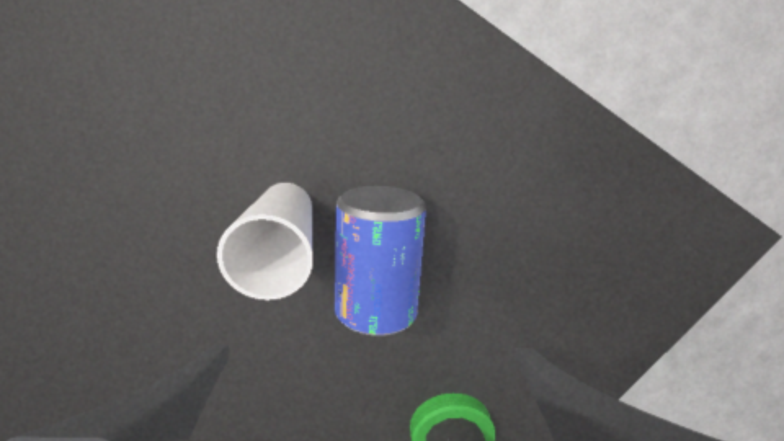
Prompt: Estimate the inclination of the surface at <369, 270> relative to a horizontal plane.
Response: 14°

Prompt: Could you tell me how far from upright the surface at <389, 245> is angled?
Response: 81°

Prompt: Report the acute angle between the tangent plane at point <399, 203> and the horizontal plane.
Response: 90°

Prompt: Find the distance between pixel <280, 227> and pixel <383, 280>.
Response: 4.5 inches

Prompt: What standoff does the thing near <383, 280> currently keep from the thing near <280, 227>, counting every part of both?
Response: 0.8 inches

